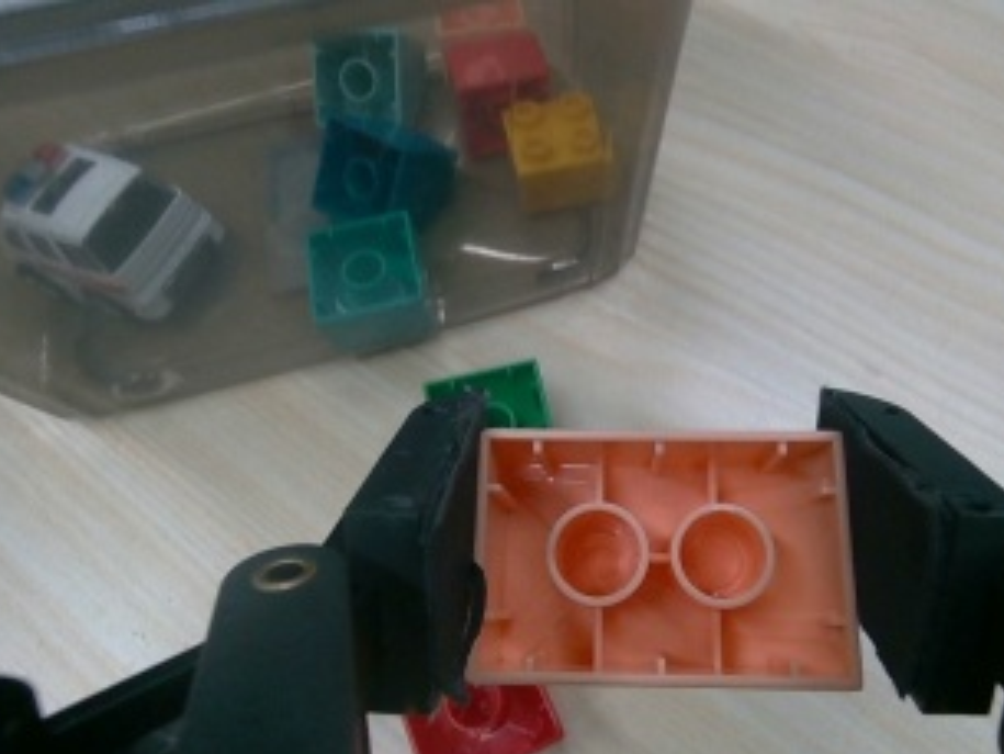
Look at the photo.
For the toy police car versus the orange brick at 660,561, closer to the camera is the orange brick.
Lengthwise, the orange brick at 660,561 comes in at around 4.5 cm.
The orange brick at 660,561 has a width of 2.9 cm.
Judging by eye, the red brick at 482,729 is 16.4 cm from the camera.
